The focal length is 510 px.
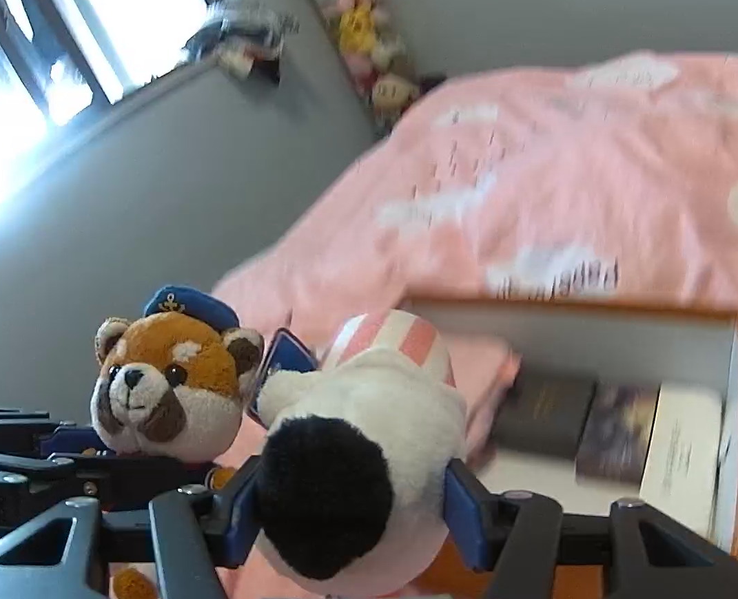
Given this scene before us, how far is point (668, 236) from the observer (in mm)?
443

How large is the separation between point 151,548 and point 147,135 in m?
1.655

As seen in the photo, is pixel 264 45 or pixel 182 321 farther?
pixel 264 45

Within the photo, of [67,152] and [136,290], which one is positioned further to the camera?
[136,290]

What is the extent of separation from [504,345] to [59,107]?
5.259 ft

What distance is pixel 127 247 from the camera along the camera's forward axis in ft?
4.744

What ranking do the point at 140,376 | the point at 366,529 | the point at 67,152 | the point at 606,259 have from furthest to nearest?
the point at 67,152 > the point at 606,259 > the point at 140,376 > the point at 366,529

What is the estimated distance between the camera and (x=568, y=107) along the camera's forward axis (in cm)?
87.3

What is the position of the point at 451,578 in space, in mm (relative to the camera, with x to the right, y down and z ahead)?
(52, 170, 279)

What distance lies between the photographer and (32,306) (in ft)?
3.999

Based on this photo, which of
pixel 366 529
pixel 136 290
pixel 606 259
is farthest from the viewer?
pixel 136 290

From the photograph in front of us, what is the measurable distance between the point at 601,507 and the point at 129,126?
1595 millimetres

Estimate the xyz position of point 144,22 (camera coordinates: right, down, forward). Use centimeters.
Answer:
(-82.5, -105.9, 159.7)

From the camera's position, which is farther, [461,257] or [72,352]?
[72,352]

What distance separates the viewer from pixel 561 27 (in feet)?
5.486

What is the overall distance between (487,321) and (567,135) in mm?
348

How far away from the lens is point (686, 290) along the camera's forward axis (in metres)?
0.413

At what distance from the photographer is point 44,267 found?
1245mm

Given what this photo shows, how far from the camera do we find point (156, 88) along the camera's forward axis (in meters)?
1.501

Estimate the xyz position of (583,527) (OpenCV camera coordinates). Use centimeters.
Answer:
(4.0, 4.1, 8.2)

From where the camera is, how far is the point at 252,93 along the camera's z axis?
1.782m

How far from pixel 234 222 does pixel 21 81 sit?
906mm

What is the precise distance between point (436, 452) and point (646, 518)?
0.059m
